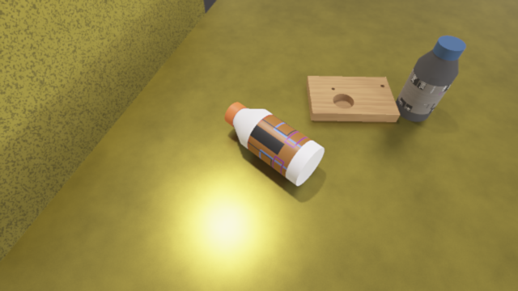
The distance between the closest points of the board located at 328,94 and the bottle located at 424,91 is 0.5 centimetres.
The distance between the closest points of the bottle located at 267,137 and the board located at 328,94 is 5.4 centimetres.
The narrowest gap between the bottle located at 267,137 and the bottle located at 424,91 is 15.2 centimetres.
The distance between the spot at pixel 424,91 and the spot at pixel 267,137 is 21.2 centimetres.
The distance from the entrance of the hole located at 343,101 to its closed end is 1.2 centimetres.
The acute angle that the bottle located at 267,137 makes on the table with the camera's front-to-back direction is 49 deg.
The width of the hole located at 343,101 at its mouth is 3.0 centimetres.
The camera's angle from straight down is 37 deg.
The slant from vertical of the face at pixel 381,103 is 90 deg.
